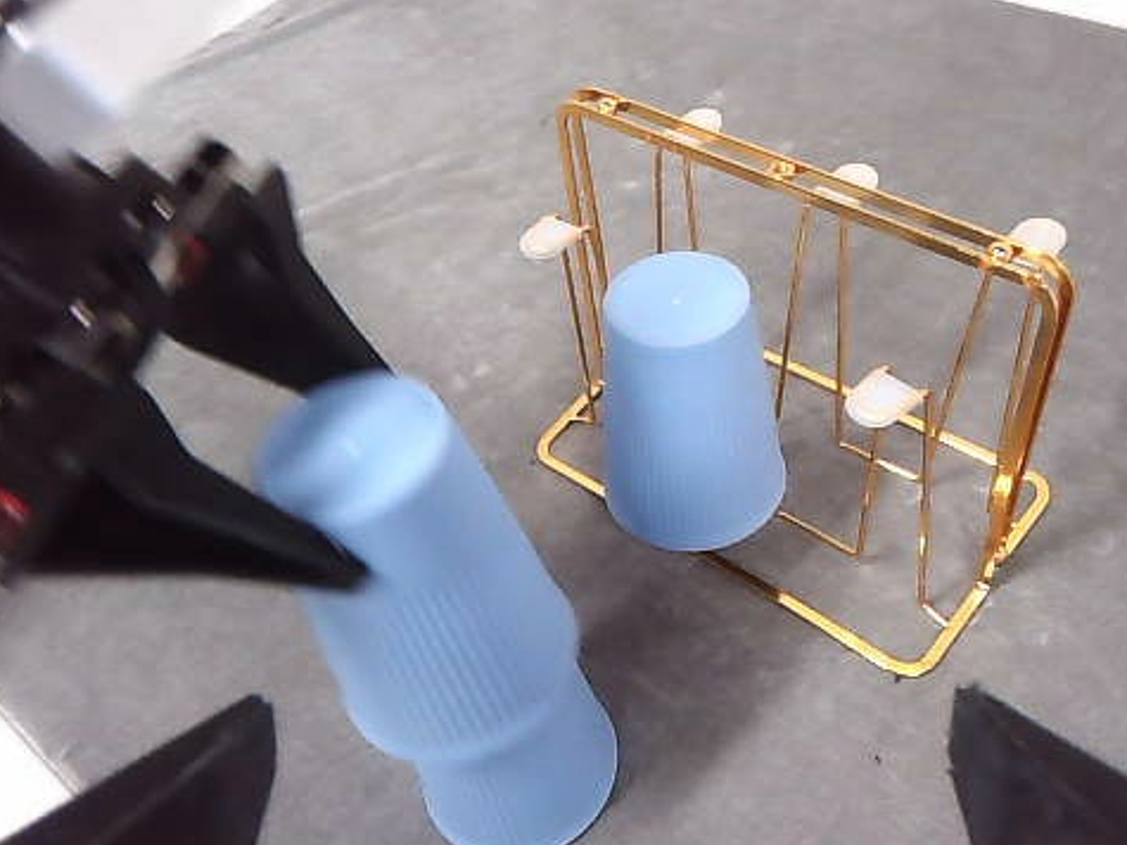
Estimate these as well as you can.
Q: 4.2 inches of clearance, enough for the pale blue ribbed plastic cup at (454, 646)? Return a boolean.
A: true
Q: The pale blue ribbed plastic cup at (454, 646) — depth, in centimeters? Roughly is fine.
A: 33 centimeters
